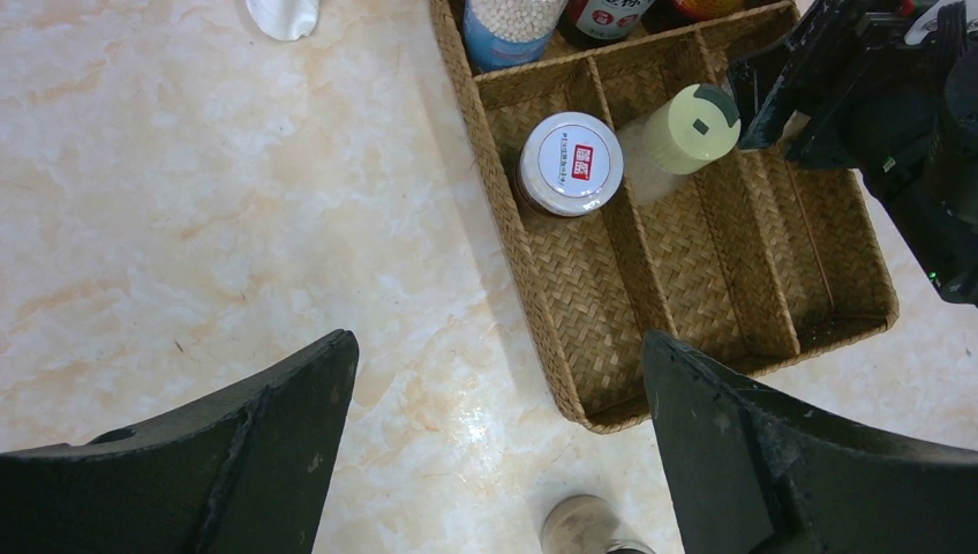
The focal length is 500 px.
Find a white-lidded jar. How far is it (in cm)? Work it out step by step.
Location: (572, 161)
Edge pixels: (515, 186), (619, 144)
Span in pixels = √((619 − 515)² + (186 − 144)²) = 112 px
True span ≈ 6.8 cm
Distance = focal length × true span ÷ span in pixels = 500 × 6.8 ÷ 112 = 30.4 cm
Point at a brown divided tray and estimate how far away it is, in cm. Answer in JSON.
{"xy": [742, 266], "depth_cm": 38.3}
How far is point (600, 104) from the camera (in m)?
0.341
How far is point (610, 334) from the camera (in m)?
0.395
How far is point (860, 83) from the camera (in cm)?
24.6
